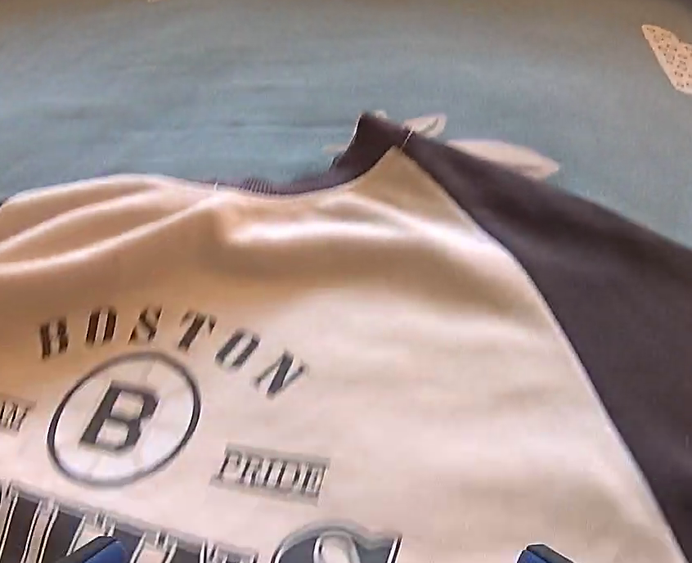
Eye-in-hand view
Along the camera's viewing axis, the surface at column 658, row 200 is twenty-nine centimetres out.
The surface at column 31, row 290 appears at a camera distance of twenty-five centimetres.
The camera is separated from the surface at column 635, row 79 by forty centimetres.
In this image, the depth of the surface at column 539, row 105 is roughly thirty-six centimetres.
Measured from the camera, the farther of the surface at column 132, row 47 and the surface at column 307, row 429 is the surface at column 132, row 47.
